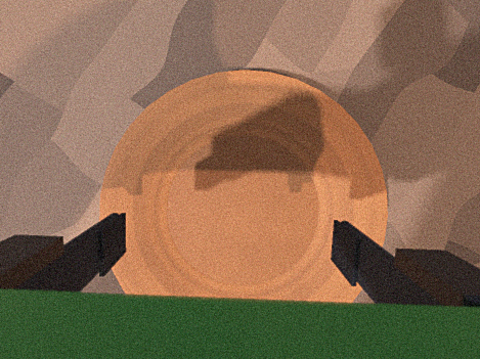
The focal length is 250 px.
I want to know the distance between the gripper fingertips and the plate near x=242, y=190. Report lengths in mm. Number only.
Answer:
64
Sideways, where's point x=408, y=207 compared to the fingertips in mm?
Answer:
right: 141
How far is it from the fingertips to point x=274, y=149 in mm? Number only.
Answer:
82
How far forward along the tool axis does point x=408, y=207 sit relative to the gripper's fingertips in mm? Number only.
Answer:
71
